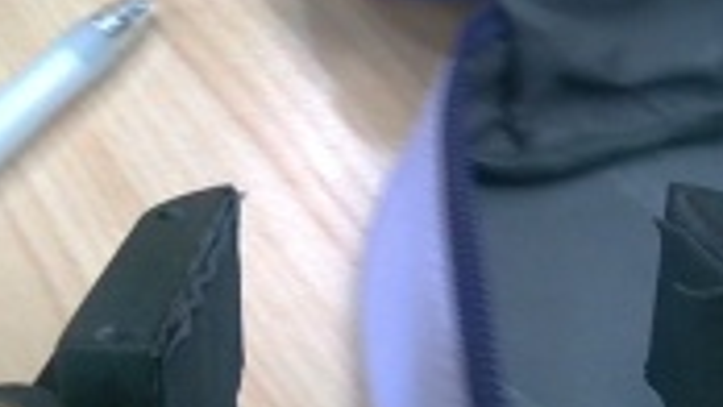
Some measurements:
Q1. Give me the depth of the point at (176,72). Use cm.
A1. 19.3 centimeters.

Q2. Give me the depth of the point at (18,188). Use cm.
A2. 18.0 centimeters.

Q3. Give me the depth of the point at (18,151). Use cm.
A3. 18.4 centimeters.

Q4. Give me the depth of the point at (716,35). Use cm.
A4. 17.4 centimeters.

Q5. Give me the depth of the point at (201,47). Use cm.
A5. 19.6 centimeters.

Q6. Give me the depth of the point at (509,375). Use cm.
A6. 14.6 centimeters.

